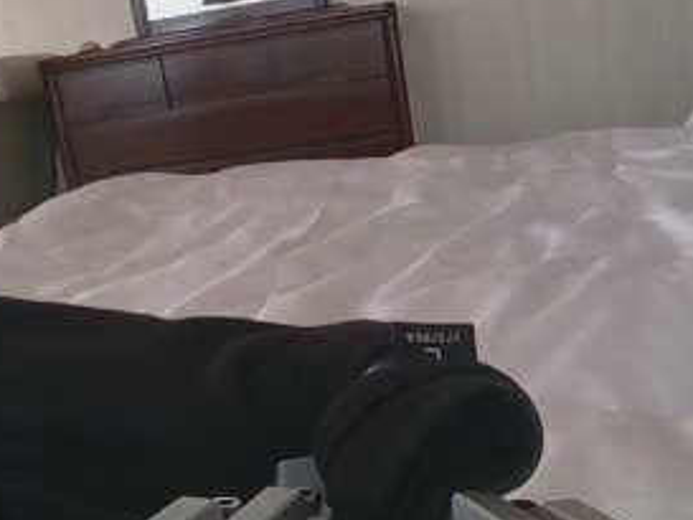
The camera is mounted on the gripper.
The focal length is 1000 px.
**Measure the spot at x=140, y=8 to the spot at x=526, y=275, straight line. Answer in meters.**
3.023 m.

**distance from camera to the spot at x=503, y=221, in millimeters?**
1037 mm.

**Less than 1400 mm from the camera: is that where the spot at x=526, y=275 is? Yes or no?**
Yes.

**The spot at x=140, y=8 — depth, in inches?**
139.6 in.

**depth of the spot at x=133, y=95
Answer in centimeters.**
320.7 cm.

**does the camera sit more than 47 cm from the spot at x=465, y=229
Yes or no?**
Yes.

